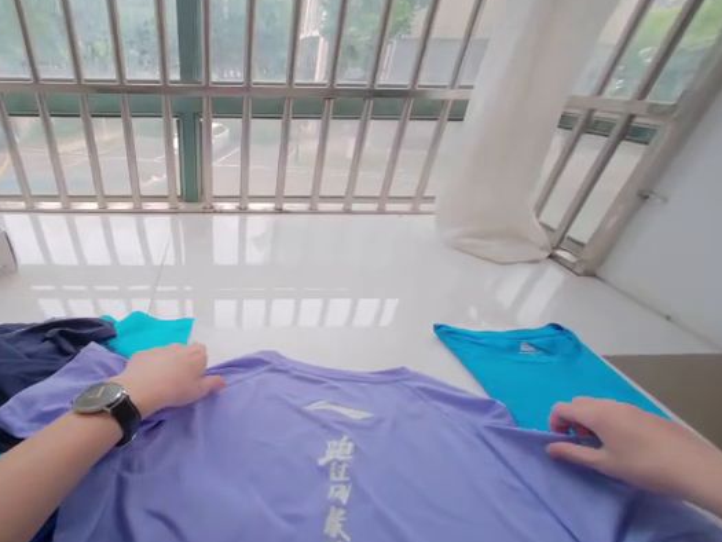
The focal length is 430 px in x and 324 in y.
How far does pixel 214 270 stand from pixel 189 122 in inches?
24.16

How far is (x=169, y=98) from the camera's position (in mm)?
921

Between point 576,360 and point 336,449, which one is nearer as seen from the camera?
point 336,449

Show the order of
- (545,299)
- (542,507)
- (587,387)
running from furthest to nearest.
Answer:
(545,299) > (587,387) > (542,507)

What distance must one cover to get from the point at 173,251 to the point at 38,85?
2.264 feet

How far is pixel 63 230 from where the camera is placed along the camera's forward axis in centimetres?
109.0

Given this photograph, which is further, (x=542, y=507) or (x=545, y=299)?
(x=545, y=299)

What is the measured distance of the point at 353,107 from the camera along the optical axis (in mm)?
1037

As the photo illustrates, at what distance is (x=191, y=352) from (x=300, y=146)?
86.2 cm

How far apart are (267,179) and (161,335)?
2.445 feet

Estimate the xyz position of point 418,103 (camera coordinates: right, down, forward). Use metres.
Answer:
(0.139, -0.552, 1.100)

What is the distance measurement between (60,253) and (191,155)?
0.607 meters

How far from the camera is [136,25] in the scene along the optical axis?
2.757 ft

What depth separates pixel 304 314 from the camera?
155.2 centimetres

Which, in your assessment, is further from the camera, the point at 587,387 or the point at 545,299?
the point at 545,299

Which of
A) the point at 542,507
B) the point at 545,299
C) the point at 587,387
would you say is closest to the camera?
the point at 542,507

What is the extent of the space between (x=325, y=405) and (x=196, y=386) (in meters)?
0.156

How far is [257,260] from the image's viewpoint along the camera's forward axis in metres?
1.328

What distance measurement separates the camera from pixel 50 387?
1.175 feet

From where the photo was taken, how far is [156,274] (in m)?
1.295

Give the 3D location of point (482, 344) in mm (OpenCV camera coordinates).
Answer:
(149, 124, 641)

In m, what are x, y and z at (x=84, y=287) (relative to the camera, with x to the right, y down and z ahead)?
(-0.961, 0.089, 1.322)

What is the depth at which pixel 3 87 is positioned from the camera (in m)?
0.776
